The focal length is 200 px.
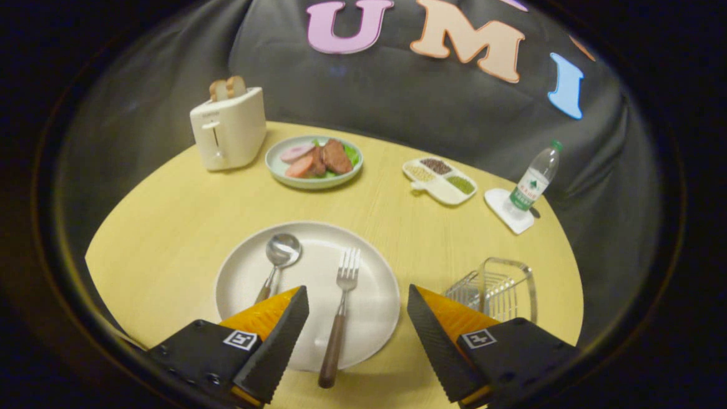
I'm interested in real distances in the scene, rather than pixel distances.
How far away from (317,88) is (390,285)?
657mm

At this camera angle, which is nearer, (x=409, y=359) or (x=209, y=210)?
(x=409, y=359)

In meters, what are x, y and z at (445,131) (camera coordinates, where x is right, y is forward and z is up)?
(0.248, 0.547, 0.255)

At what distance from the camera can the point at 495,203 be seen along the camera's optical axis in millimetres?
411

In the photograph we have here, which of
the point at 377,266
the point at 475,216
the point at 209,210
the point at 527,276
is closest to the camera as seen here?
the point at 527,276

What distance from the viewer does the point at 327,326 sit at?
188 millimetres

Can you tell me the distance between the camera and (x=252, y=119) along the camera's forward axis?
0.36 m

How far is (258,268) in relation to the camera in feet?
0.74

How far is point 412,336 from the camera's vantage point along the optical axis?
0.627 ft

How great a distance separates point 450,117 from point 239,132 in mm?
545

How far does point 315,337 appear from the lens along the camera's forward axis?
0.17m

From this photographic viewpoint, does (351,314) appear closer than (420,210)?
Yes

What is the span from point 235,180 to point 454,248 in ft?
1.49

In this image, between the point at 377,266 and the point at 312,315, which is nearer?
the point at 312,315

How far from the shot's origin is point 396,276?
0.26 metres

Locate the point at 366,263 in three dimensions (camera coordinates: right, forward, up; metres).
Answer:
(0.004, 0.257, -0.088)

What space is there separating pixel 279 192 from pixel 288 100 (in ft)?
1.56

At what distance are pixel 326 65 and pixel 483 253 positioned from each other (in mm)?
701

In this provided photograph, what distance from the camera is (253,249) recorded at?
22.9 cm

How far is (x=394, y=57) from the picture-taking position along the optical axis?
0.42 meters

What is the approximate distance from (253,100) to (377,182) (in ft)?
1.15

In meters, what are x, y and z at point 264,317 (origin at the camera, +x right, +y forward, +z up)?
(-0.056, 0.089, -0.072)

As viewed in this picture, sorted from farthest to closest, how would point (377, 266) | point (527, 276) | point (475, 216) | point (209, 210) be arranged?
1. point (475, 216)
2. point (209, 210)
3. point (377, 266)
4. point (527, 276)
